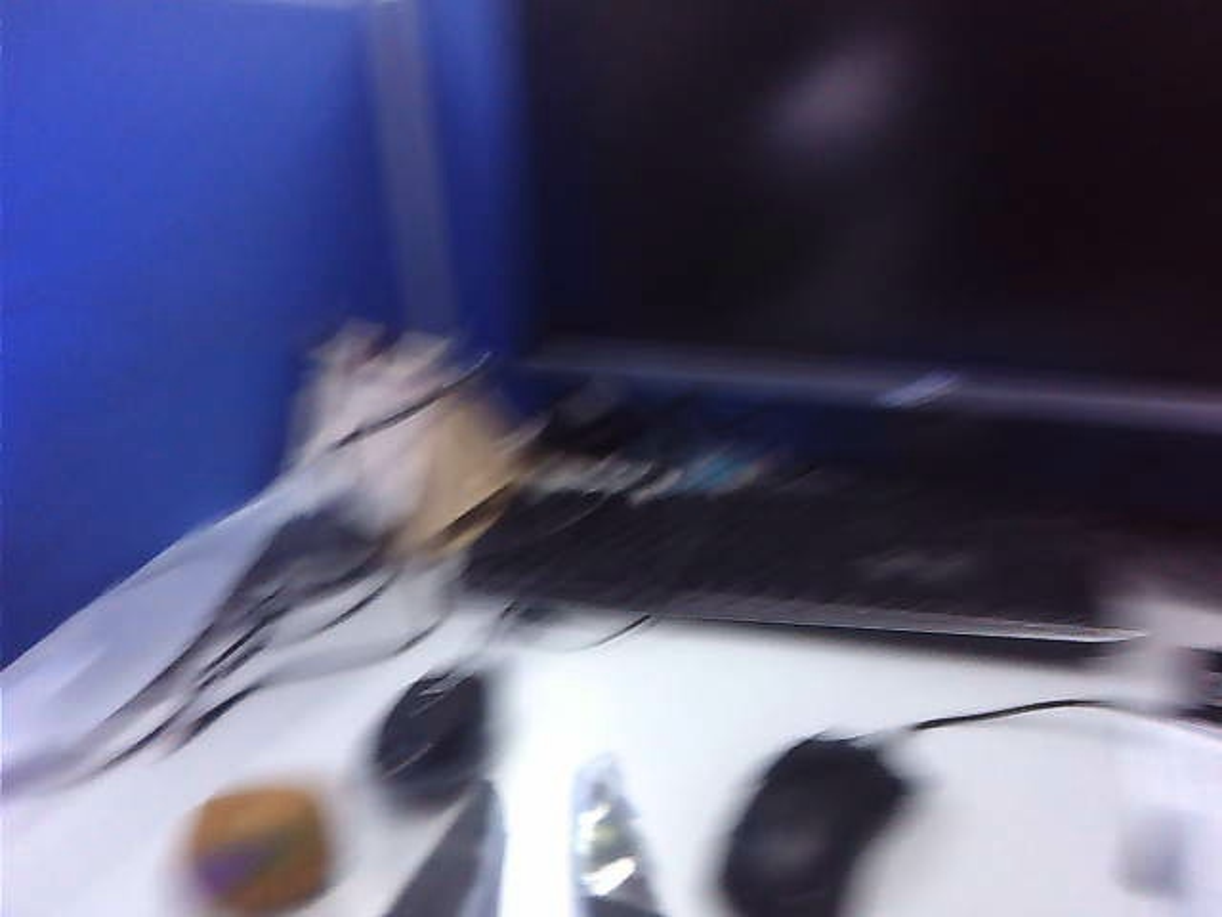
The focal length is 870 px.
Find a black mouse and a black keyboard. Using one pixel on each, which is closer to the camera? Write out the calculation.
Black mouse: at (829, 791), depth ≈ 38.4 cm
Black keyboard: at (867, 554), depth ≈ 55.8 cm
Depths: 38.4 < 55.8
Closer: black mouse
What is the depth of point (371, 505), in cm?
68.7
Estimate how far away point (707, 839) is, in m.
0.410
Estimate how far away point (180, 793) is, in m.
0.467
